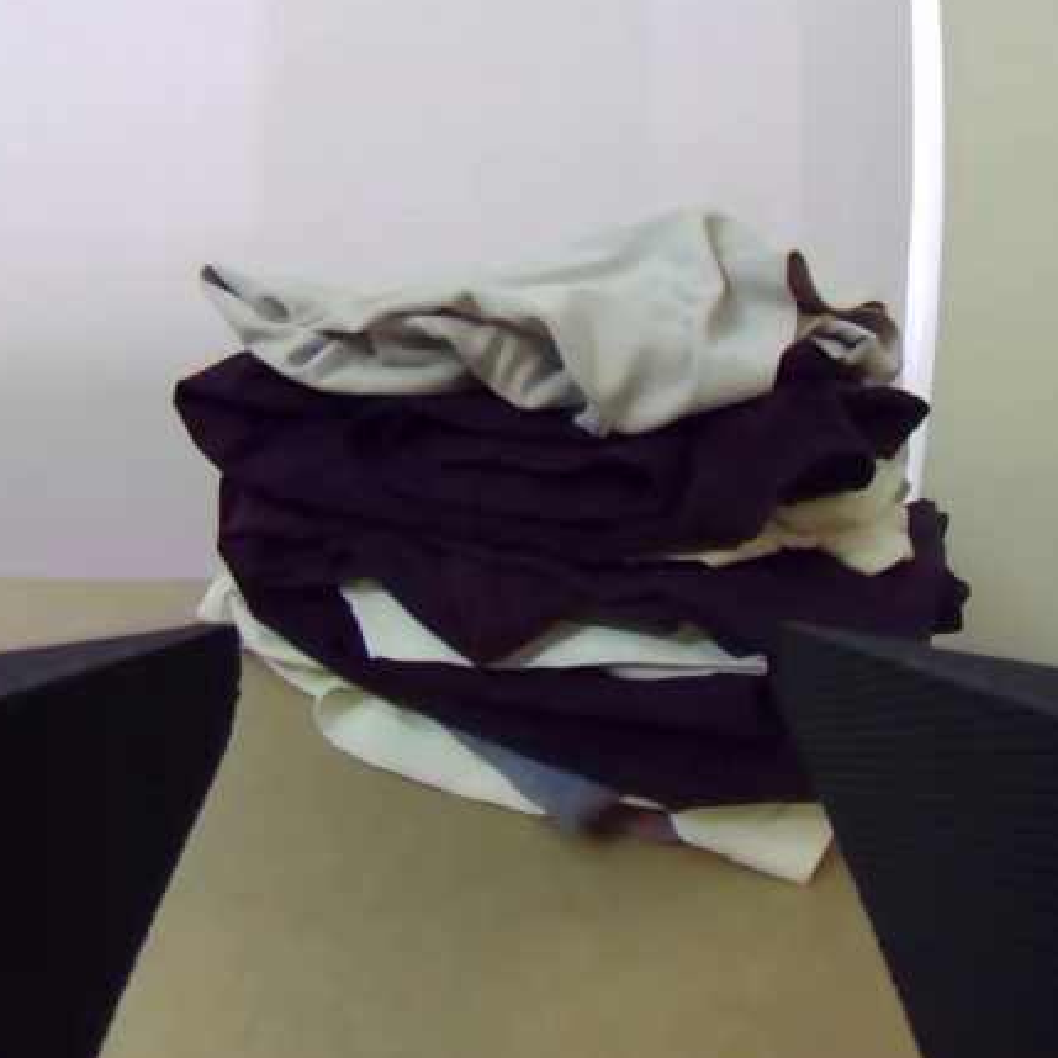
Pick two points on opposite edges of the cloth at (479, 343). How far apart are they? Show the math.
True size ≈ 23.1 cm
Edge pixels: (272, 368), (821, 302)
Size in pixels = √((821 - 272)² + (368 - 302)²) = 553 px
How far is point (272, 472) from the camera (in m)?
0.366
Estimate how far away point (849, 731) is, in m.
0.084
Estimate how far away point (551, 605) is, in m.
0.302
